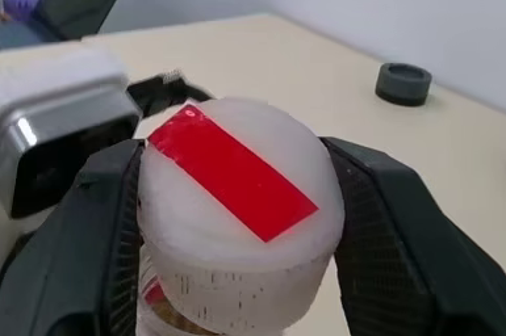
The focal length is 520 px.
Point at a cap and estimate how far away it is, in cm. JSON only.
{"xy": [238, 210], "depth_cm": 8.4}
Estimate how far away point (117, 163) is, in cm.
8.6
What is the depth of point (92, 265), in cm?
6.4
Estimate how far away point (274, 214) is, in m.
0.08
